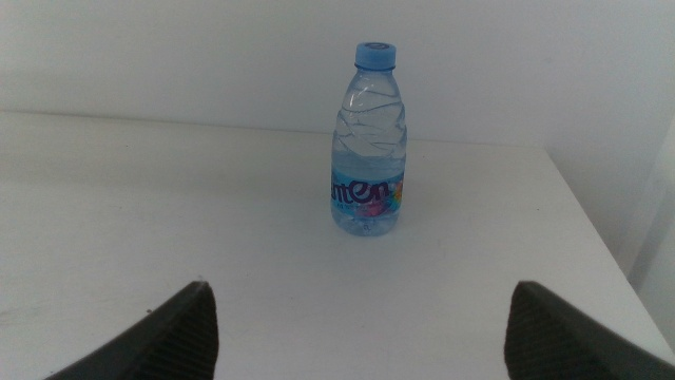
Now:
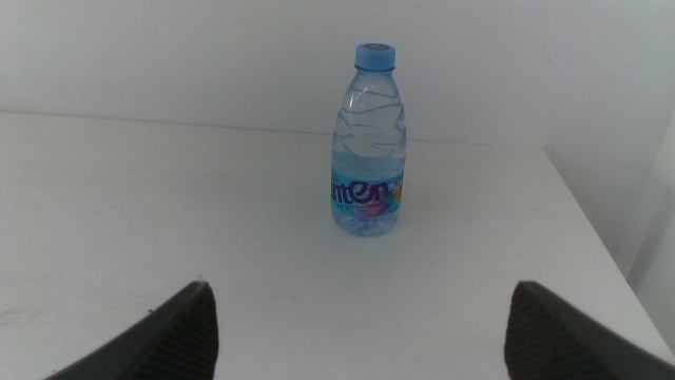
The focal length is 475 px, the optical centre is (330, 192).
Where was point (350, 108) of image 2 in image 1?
[350, 107]
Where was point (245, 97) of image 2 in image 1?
[245, 96]
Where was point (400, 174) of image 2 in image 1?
[400, 174]
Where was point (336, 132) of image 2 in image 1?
[337, 131]
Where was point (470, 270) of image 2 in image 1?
[471, 270]
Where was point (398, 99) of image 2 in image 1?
[398, 98]
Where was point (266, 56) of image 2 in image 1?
[266, 55]
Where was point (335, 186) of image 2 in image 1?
[336, 186]
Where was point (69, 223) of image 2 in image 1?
[68, 223]
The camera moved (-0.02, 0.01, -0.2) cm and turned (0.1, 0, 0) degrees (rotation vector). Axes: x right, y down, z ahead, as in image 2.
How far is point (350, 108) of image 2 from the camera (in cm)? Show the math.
Same point in image 1: (350, 107)
Lens distortion: small
With the camera's turn undone = (350, 107) rotated by (-0.1, 0, 0) degrees = (350, 108)
Parallax in x = 350 - 350 = 0 px, too small to triangulate
Depth ~ 39.4 cm
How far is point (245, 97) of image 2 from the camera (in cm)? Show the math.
Same point in image 1: (245, 96)
Lens distortion: small
With the camera's turn undone = (245, 96) rotated by (-0.1, 0, 0) degrees = (245, 97)
Parallax in x = 245 - 245 = 0 px, too small to triangulate
Depth ~ 62.5 cm
